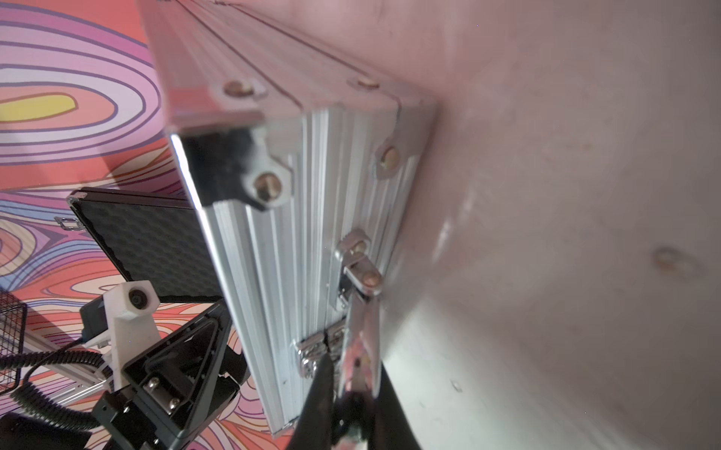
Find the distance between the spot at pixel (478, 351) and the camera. About 87 mm
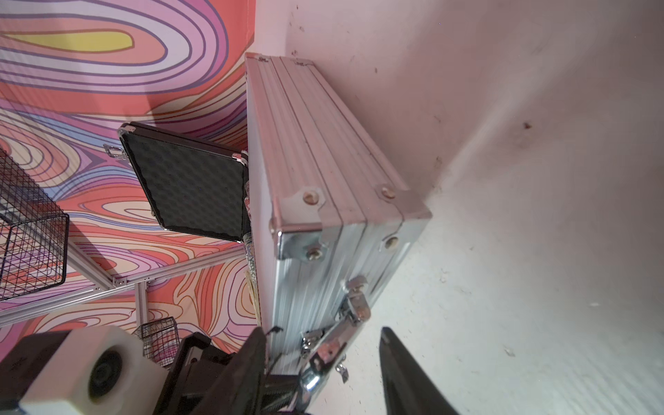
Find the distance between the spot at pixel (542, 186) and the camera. About 98 mm
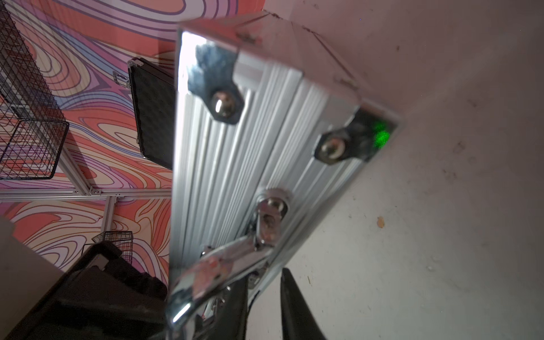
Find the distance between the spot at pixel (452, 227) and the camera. About 108 mm
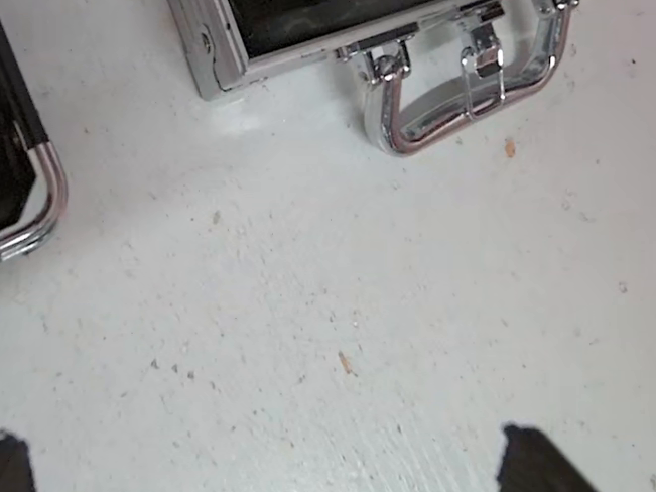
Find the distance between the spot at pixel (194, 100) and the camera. About 206 mm
